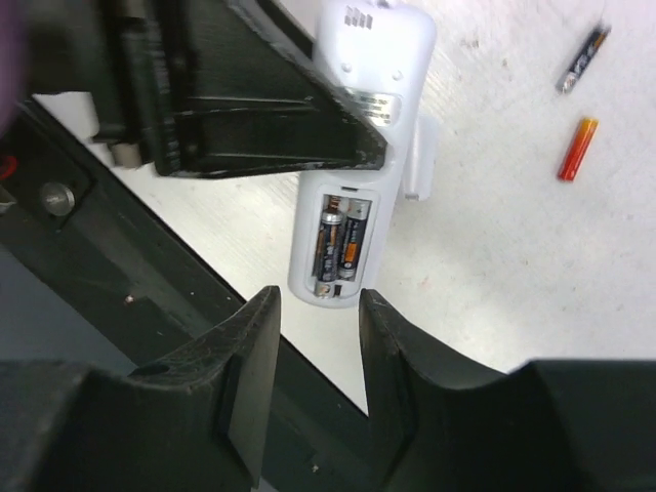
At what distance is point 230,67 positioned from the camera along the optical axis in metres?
0.138

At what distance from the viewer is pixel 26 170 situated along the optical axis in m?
0.345

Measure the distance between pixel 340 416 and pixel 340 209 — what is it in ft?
0.872

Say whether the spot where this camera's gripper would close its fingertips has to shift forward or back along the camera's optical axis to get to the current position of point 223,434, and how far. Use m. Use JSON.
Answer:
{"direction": "back", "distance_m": 0.081}

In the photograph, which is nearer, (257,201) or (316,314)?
(257,201)

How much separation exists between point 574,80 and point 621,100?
38mm

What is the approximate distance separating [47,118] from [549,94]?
1.289 feet

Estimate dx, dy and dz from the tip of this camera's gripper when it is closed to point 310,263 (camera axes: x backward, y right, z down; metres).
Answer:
(-0.044, -0.005, -0.009)

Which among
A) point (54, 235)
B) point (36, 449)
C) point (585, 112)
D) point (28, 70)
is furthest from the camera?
point (54, 235)

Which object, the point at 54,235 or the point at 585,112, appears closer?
the point at 585,112

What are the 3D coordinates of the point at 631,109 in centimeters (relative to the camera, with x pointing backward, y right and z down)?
(-26.9, 20.6, -9.1)

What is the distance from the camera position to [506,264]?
0.312m

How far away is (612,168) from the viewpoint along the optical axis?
0.922 feet

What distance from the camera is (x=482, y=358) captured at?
13.31 inches

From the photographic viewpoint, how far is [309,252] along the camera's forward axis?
0.623ft

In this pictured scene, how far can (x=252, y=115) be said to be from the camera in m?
0.147

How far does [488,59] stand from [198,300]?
0.301 meters

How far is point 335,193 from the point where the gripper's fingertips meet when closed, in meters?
0.048

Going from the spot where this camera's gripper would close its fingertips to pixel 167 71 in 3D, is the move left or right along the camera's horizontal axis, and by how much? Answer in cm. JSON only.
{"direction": "left", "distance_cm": 4.8}

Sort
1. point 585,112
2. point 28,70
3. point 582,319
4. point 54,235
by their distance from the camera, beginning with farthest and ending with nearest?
point 54,235
point 582,319
point 585,112
point 28,70

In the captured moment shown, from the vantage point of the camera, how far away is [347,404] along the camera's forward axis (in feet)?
1.221

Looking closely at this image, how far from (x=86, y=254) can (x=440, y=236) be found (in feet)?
1.029

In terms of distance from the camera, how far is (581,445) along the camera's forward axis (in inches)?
1.18

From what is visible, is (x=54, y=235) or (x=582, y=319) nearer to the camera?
(x=582, y=319)

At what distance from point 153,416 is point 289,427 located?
0.376m

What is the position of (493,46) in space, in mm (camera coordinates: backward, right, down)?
(-271, 114, -134)

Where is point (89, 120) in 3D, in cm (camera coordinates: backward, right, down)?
(-33.2, -19.6, -10.3)
